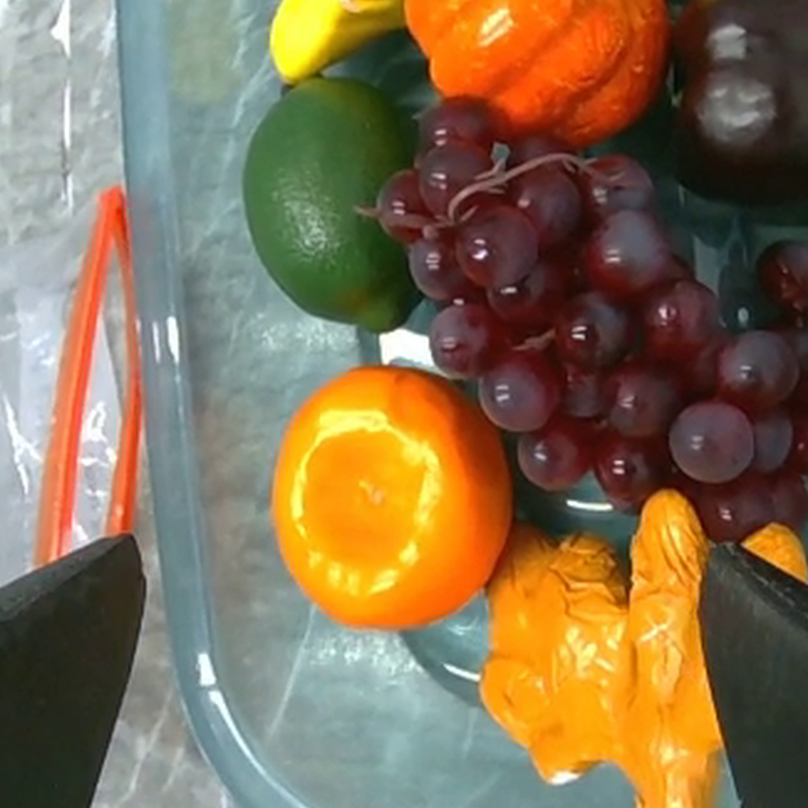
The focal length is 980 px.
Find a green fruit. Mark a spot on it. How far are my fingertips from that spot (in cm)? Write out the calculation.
Where the fingertips would meet: at (412, 562), depth ≈ 14.9 cm
Green fruit: at (325, 147), depth ≈ 29.9 cm
Forward = object depth − fingertip depth = 29.9 − 14.9 = 15.0 cm
Right of the fingertips ≈ -3.2 cm
Down from the fingertips ≈ -10.9 cm
Distance = √(forward² + right² + down²) = √(15.0² + (-3.2)² + (-10.9)²) = 18.8 cm
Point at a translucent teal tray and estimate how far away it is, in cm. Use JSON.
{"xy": [348, 742], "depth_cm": 37.5}
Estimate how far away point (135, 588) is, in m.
0.151
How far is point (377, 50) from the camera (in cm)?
35.2
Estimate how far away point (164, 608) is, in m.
0.410
